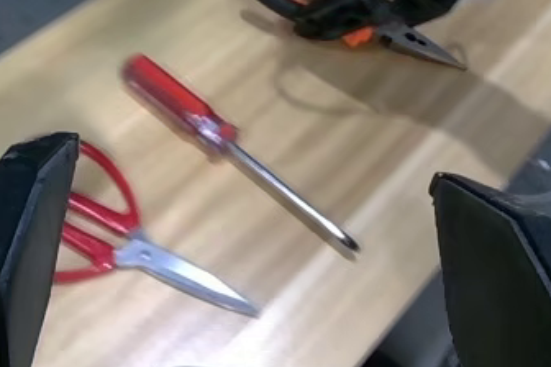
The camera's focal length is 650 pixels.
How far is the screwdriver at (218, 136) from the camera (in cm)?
40.3
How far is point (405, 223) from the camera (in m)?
0.360
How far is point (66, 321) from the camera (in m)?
0.339
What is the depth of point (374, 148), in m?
0.388
